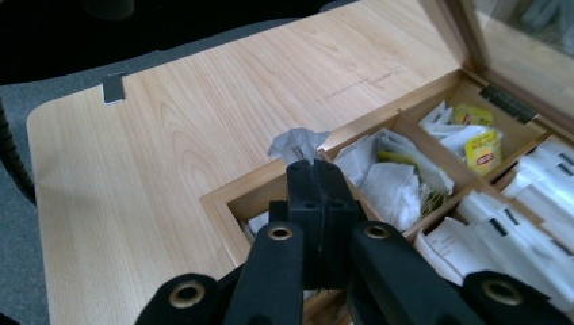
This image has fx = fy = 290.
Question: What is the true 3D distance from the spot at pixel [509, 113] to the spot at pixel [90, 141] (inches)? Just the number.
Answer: 14.4

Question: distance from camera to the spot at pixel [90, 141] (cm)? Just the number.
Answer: 29.0

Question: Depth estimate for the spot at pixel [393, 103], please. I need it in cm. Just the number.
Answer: 21.2

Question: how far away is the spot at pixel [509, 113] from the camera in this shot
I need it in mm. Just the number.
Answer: 211

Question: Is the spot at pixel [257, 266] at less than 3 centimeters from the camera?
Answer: no

